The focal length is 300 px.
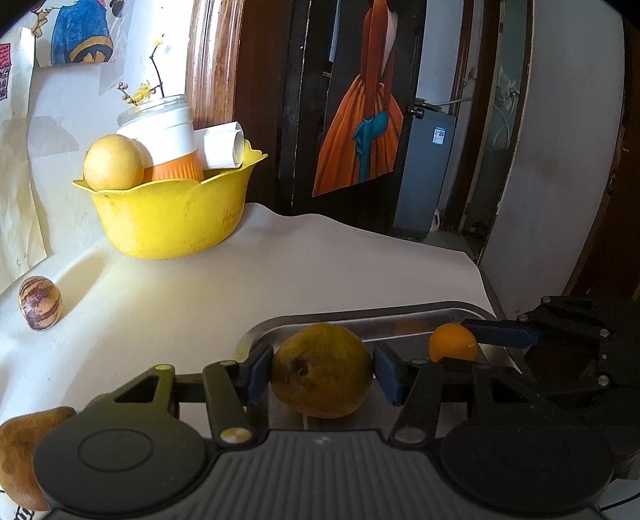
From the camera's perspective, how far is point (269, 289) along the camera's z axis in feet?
0.876

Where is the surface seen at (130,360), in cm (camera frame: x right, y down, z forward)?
(-14.0, 6.0, 17.8)

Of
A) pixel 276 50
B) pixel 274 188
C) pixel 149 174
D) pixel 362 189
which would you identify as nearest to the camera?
pixel 149 174

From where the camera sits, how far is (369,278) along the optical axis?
0.986 ft

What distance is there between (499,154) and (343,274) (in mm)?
2056

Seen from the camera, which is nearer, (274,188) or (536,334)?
(536,334)

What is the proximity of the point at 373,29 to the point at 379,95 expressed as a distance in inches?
8.88

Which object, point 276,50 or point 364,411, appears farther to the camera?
point 276,50

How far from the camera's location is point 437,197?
5.550 ft

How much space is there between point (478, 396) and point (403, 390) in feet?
0.103

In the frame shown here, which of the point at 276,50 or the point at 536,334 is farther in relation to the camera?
the point at 276,50

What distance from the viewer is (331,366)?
0.387 feet

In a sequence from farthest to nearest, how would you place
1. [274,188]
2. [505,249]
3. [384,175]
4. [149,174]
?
[505,249] > [384,175] > [274,188] > [149,174]

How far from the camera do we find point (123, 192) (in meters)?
0.192

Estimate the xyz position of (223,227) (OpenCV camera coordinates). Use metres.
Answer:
(-0.102, -0.052, 0.290)

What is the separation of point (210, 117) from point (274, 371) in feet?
1.179

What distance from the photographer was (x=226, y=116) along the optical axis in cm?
34.0

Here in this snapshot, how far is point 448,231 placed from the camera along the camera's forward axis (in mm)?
2121

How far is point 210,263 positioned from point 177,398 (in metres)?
0.225

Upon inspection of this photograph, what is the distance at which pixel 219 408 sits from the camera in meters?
0.068

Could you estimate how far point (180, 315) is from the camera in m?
0.224

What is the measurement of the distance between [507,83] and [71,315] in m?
2.409

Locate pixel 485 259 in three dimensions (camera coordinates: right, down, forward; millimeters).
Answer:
(850, -95, 1393)
